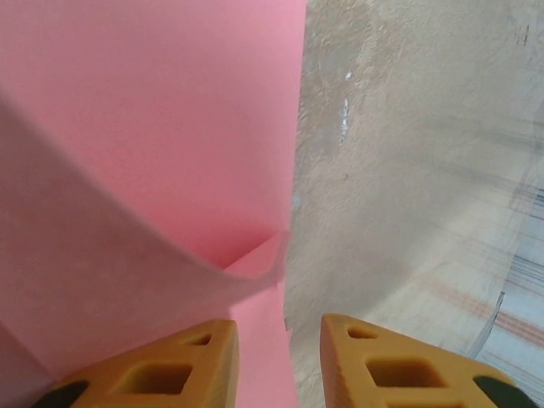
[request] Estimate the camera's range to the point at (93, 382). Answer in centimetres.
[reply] 6.5 centimetres
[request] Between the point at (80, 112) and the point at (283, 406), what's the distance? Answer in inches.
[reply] 4.7 inches
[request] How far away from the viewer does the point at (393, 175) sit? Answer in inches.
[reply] 5.6 inches
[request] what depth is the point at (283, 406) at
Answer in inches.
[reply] 5.3 inches
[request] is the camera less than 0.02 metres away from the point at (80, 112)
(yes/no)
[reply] No
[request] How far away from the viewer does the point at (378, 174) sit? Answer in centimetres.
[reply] 13.3 centimetres
